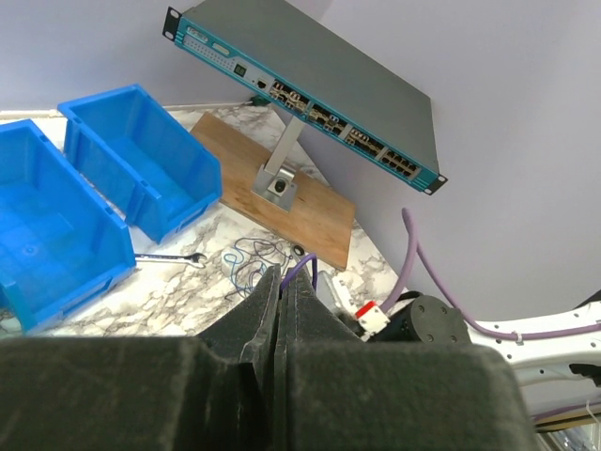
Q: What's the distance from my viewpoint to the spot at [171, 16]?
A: I'd estimate 49.5cm.
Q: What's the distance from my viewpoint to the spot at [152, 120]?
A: I'd estimate 65.9cm.
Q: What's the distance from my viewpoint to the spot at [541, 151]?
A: I'd estimate 68.5cm.
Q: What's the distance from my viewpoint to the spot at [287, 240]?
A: I'd estimate 79.0cm.
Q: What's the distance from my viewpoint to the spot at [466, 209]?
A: I'd estimate 80.4cm.
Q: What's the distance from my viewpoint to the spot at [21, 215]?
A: I'd estimate 52.8cm.
